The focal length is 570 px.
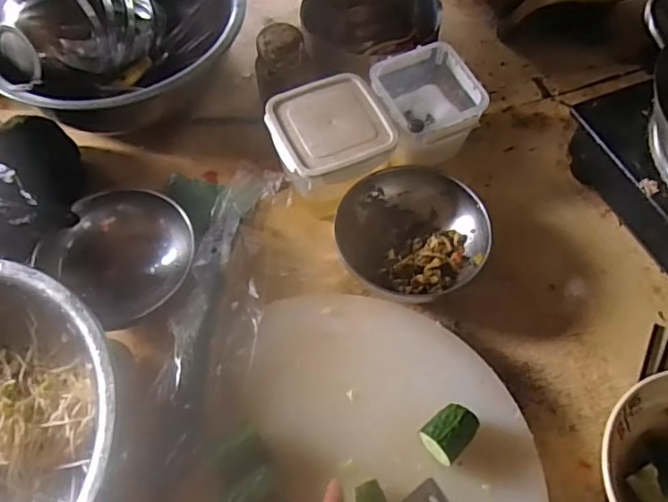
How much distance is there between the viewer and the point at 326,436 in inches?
21.11

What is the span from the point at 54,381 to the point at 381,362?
0.343 meters

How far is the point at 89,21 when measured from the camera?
73.1 cm

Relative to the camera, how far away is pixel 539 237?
724 mm

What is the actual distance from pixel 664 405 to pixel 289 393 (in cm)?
36.3

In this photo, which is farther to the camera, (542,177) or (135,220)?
(542,177)

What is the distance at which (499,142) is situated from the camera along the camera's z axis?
31.50 inches

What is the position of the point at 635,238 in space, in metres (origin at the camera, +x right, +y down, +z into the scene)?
(0.371, -0.015, 0.697)

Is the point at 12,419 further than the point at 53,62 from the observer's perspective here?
No

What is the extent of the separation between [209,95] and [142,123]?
0.399 feet

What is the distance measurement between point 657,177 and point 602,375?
0.227m

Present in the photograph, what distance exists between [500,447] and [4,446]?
1.557 ft

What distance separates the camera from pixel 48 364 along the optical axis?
0.614 m

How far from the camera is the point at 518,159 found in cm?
78.1

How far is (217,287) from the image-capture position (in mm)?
586

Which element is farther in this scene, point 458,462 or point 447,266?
point 447,266

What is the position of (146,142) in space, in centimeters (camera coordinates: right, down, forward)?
(-25.9, -14.9, 78.1)

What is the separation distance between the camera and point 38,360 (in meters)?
0.614

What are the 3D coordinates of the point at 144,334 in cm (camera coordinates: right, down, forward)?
(-21.7, 9.6, 64.9)

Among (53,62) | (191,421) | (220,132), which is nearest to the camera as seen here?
(191,421)

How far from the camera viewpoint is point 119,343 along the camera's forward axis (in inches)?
24.94

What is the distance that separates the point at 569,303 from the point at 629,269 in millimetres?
96

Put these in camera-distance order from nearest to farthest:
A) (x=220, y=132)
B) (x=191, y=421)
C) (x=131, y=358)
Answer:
(x=191, y=421) → (x=131, y=358) → (x=220, y=132)
